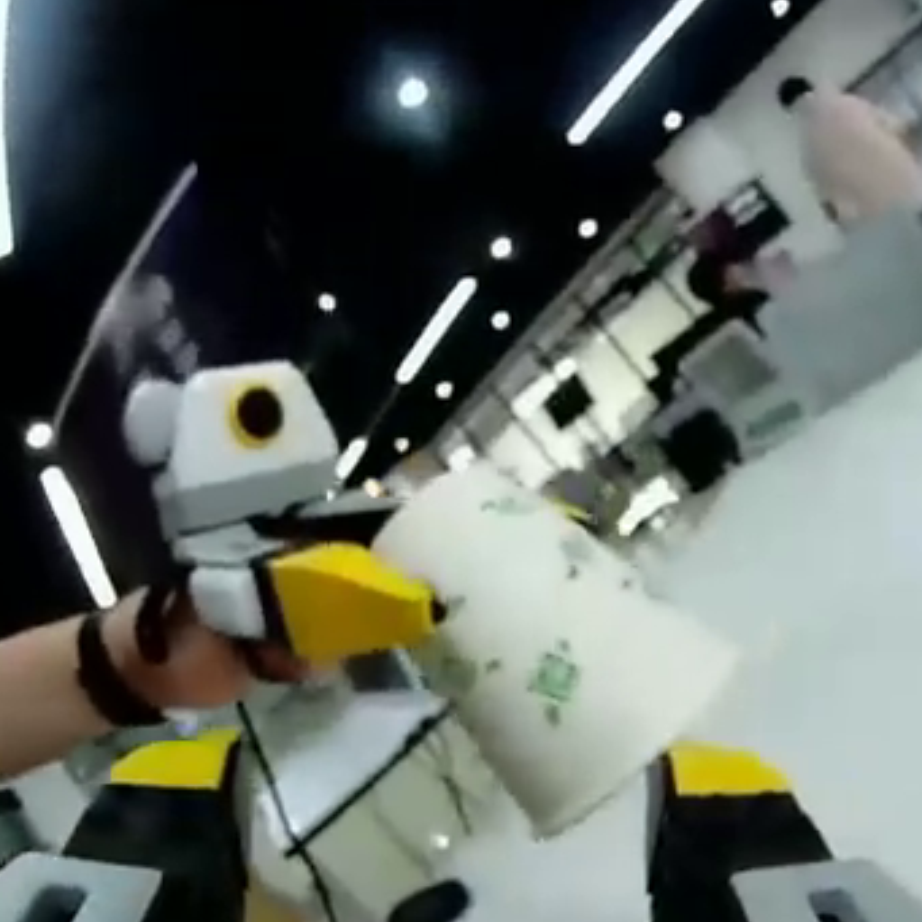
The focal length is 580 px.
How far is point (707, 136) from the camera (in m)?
3.952
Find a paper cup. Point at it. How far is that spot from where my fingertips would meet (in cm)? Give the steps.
Where the fingertips would meet: pixel (491, 724), depth: about 12.8 cm
Paper cup: pixel (571, 677), depth: about 11.8 cm
Ahead = object depth - fingertip depth = 11.8 - 12.8 = -1.0 cm
Right of the fingertips: about 1.6 cm
Down from the fingertips: about -1.5 cm
Distance = sqrt(ahead^2 + right^2 + down^2) = sqrt((-1.0)^2 + 1.6^2 + (-1.5)^2) = 2.4 cm
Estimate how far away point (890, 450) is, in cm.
61.1
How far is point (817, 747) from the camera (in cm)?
32.1
